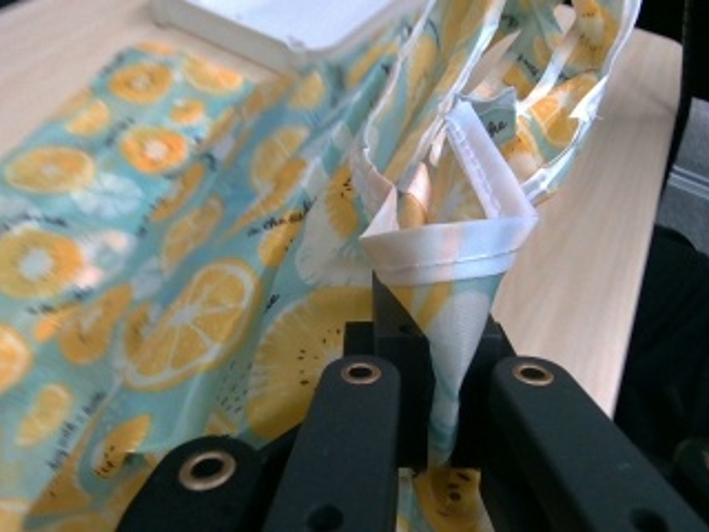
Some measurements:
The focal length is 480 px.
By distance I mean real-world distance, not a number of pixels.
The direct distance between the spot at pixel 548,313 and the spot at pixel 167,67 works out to 358 millimeters.
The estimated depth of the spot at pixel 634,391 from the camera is 336 millimeters.
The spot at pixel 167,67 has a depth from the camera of 407 millimeters.
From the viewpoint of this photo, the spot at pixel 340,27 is 482 millimeters away.
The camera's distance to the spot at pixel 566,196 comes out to 365 millimeters.
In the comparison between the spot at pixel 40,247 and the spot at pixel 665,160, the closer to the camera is the spot at pixel 40,247.
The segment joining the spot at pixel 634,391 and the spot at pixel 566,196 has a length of 152 millimeters.
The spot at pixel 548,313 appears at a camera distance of 302 millimeters.
